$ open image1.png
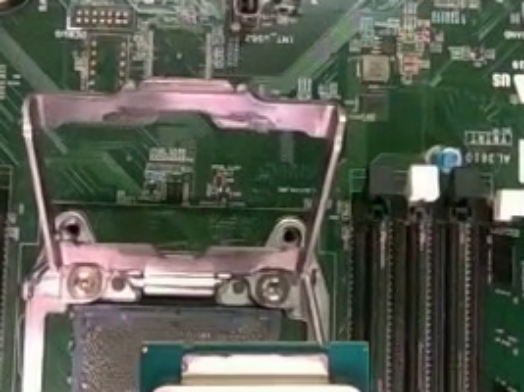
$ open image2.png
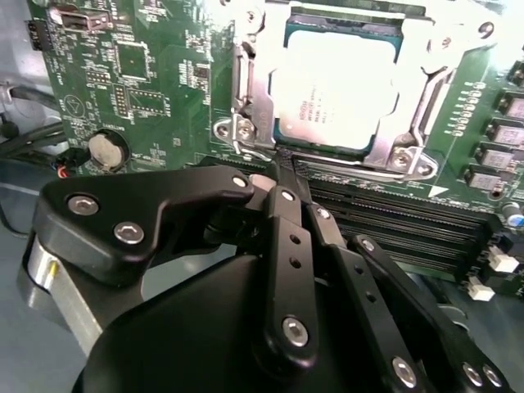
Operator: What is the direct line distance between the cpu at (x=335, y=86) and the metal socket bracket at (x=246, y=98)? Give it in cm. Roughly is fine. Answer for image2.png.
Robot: 4 centimetres
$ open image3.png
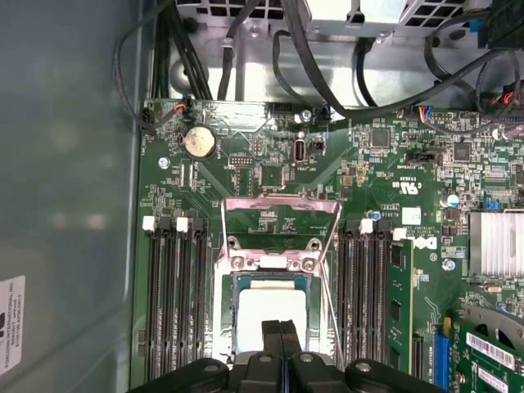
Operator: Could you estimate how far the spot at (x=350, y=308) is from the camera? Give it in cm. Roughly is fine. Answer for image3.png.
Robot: 21 centimetres
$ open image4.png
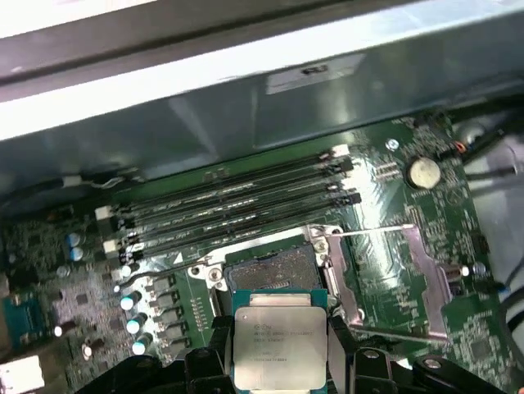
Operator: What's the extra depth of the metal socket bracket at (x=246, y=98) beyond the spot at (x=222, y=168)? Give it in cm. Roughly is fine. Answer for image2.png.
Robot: 3 centimetres
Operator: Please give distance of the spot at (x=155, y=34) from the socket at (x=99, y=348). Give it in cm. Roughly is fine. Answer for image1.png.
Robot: 8 centimetres
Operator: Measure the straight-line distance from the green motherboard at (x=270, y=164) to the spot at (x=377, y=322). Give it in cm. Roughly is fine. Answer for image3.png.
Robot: 13 centimetres
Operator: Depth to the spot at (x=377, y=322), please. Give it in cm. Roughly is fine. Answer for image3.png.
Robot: 21 centimetres
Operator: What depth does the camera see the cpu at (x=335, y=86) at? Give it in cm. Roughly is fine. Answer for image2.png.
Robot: 13 centimetres
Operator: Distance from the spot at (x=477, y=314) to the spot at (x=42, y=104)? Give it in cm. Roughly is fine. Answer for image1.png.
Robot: 12 centimetres
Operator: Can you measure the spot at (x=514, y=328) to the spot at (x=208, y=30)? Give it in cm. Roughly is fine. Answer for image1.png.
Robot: 10 centimetres
